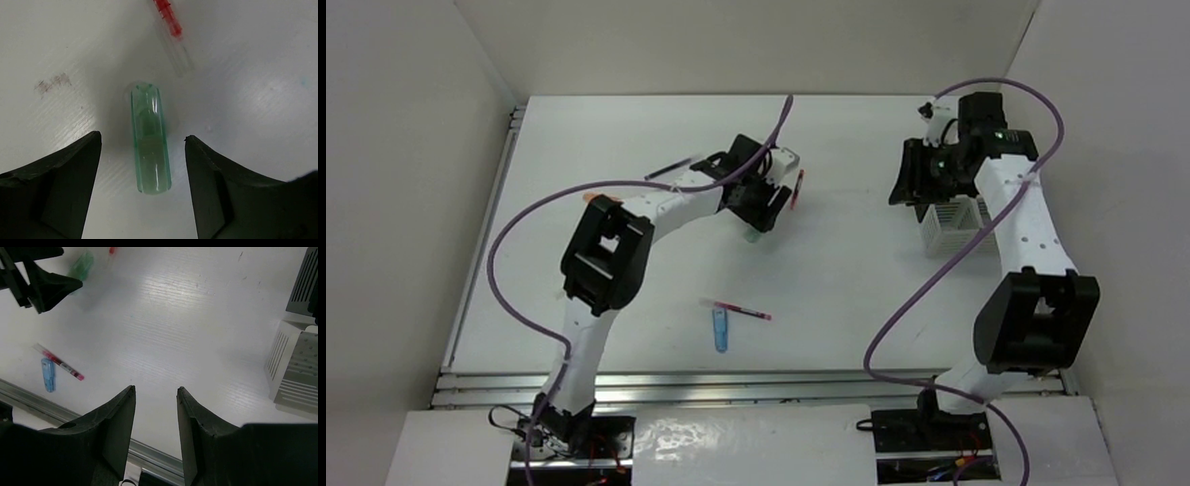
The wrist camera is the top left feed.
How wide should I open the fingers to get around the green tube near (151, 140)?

About 1.0 in.

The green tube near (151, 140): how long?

About 3.5 in.

